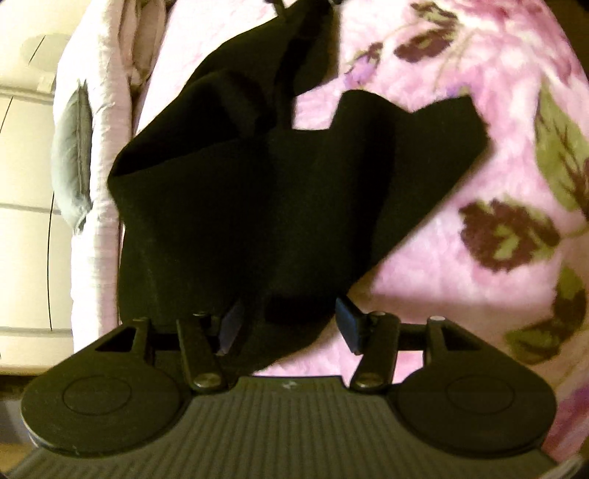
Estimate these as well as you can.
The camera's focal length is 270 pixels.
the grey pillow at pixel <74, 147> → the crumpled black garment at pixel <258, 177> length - 71.0 centimeters
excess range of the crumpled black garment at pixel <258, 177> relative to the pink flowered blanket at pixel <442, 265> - 7.6 centimeters
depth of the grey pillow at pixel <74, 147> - 56.5 centimeters
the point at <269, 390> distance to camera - 5.8 centimeters
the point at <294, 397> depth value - 5.5 centimeters
